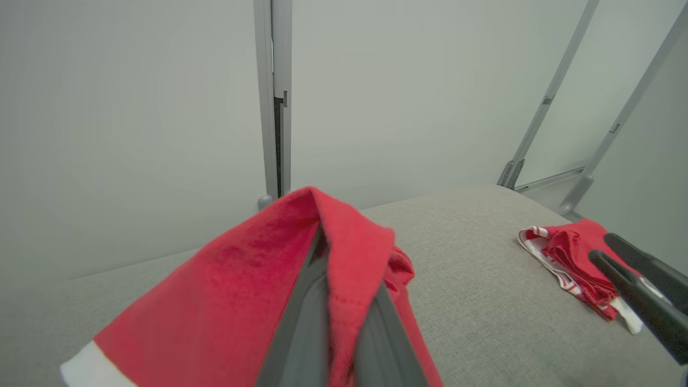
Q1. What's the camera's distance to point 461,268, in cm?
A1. 36.6

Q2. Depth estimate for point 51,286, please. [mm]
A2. 299

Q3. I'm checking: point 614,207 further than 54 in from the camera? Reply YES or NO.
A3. NO

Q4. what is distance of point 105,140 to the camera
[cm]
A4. 47.4

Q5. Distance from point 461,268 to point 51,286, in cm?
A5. 51.9

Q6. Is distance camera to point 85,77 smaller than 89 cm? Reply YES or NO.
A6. YES

